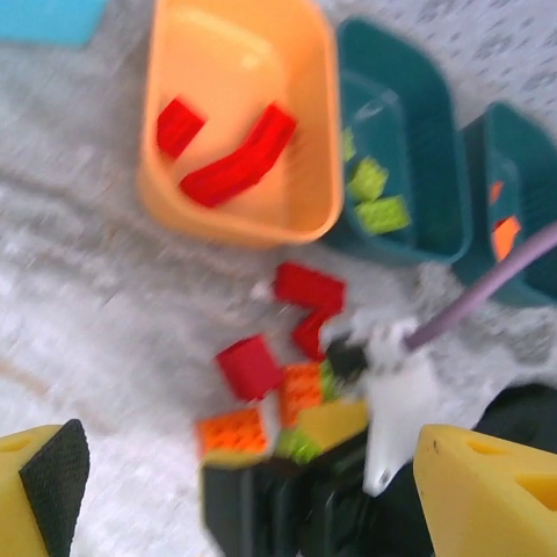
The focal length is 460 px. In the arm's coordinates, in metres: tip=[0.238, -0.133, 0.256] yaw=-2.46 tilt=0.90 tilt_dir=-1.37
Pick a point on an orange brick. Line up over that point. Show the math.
Orange brick: at (237, 432)
Where the gripper would land: (60, 435)
Offset right in the image ≈ 0.118 m
Offset up in the image ≈ 0.003 m
Image right, in the arm's axes = (cos(yaw), sin(yaw)) = (cos(-2.46), sin(-2.46)) = (-0.777, -0.630)
Image up, in the arm's axes = (-sin(yaw), cos(yaw)) = (0.630, -0.777)
Move = offset right × image right + offset up × image up = 0.118 × (-0.777, -0.630) + 0.003 × (0.630, -0.777) = (-0.090, -0.077) m
Target = tip + move = (0.238, -0.133) + (-0.090, -0.077) = (0.148, -0.210) m
Length of the move = √((-0.090)² + (-0.077)²) = 0.118 m
Lined up to begin with (within 0.02 m)? 0.118 ≥ 0.02, so no
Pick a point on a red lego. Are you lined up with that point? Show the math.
Red lego: at (252, 371)
Where the gripper would land: (60, 435)
Offset right in the image ≈ 0.123 m
Offset up in the image ≈ 0.046 m
Image right, in the arm's axes = (cos(yaw), sin(yaw)) = (cos(-2.46), sin(-2.46)) = (-0.777, -0.630)
Image up, in the arm's axes = (-sin(yaw), cos(yaw)) = (0.630, -0.777)
Move = offset right × image right + offset up × image up = 0.123 × (-0.777, -0.630) + 0.046 × (0.630, -0.777) = (-0.067, -0.113) m
Target = tip + move = (0.238, -0.133) + (-0.067, -0.113) = (0.171, -0.246) m
Length of the move = √((-0.067)² + (-0.113)²) = 0.131 m
Lined up (within 0.02 m)? 0.131 ≥ 0.02, so no
